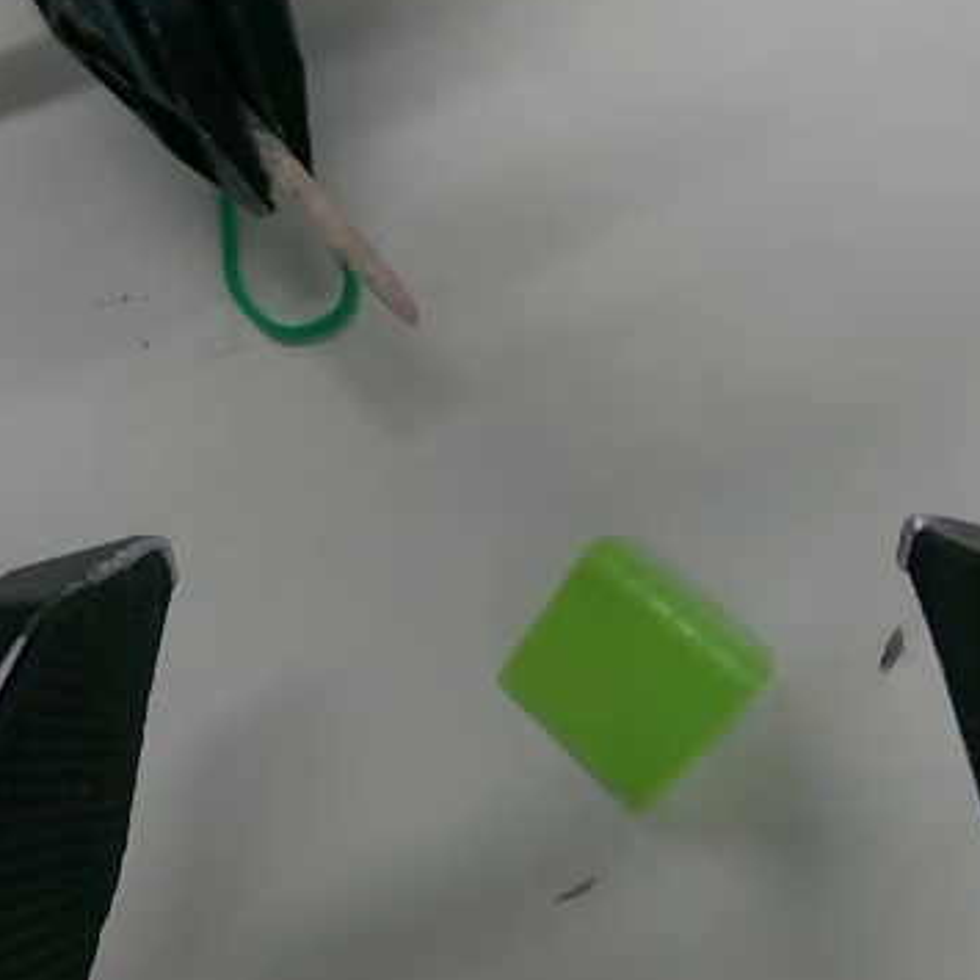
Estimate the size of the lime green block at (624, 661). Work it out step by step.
Actual span: about 2.9 cm
Opposite edges: (554, 597), (711, 741)
Span in the image = sqrt((711 - 554)^2 + (741 - 597)^2) = 213 px
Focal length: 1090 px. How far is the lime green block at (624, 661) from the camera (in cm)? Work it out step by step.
Depth = focal length * actual span / span in the image = 1090 * 2.9 / 213 = 14.8 cm
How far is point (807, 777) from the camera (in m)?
0.15
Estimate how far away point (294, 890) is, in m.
0.14
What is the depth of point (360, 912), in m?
0.14
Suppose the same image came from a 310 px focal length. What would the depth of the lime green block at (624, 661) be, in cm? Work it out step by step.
Depth = focal length * actual span / span in the image = 310 * 2.9 / 213 = 4.2 cm
